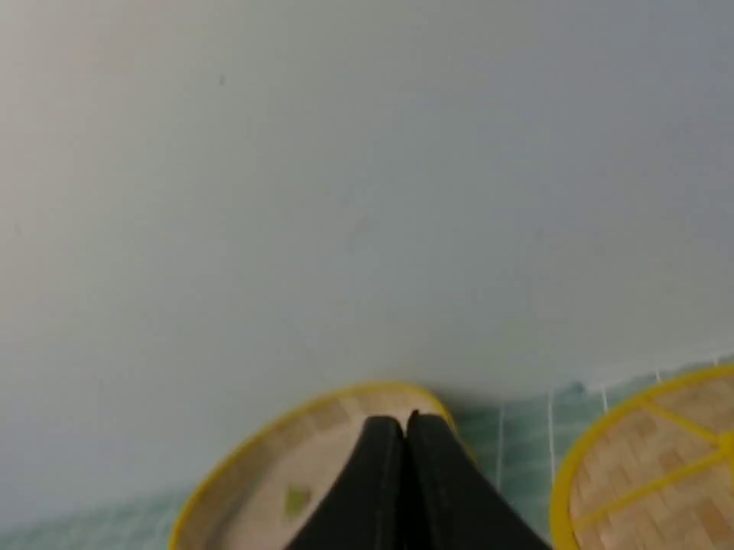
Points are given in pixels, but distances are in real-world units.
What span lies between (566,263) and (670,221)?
86 mm

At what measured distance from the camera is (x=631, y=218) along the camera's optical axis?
1.788 feet

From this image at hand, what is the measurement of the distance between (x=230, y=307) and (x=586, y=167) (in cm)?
34.5

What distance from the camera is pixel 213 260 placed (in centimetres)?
63.7

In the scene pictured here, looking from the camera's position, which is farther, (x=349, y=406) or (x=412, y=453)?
(x=349, y=406)

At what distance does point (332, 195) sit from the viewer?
0.581 meters

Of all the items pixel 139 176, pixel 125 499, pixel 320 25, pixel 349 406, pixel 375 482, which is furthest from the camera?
pixel 125 499

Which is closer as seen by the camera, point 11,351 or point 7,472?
point 11,351

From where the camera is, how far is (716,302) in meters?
0.569

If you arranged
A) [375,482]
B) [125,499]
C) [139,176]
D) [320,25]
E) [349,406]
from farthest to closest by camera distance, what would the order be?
[125,499] > [349,406] > [139,176] > [320,25] > [375,482]

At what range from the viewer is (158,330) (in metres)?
0.693

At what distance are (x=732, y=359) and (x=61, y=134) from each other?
1.926ft

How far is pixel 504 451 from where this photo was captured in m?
0.592

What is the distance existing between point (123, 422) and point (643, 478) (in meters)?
0.556

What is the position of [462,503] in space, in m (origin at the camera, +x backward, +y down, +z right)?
(-0.084, 0.028, 0.012)

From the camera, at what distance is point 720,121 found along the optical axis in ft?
1.634

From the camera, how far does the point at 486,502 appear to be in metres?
0.085

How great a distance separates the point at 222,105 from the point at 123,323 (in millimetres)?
263

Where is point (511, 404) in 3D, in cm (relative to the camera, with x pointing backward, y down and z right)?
(-64.7, 12.2, 13.5)

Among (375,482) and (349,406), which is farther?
(349,406)

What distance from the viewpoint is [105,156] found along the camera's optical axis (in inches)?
23.65

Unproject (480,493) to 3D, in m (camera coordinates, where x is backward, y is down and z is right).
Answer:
(-0.087, 0.028, 0.014)

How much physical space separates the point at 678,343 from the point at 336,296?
0.995ft
